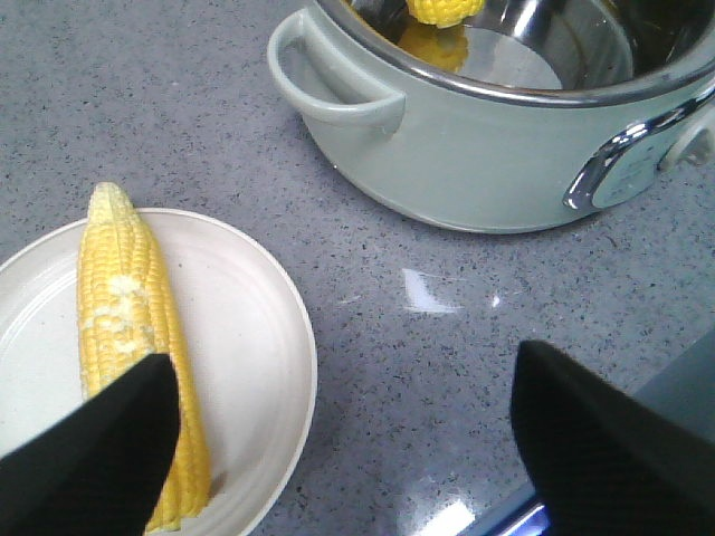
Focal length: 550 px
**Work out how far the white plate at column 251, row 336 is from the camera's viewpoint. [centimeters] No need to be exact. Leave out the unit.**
32

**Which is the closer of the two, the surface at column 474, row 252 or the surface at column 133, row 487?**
surface at column 133, row 487

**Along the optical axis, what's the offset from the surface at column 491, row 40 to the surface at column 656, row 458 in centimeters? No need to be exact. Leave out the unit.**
-32

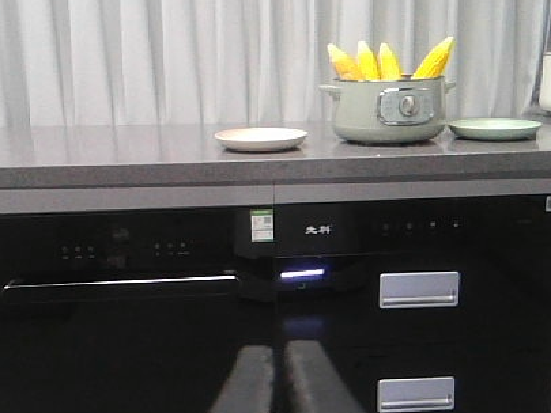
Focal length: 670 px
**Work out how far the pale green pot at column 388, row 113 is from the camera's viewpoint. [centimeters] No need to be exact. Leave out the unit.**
135

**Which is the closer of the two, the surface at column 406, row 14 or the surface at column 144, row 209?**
surface at column 144, row 209

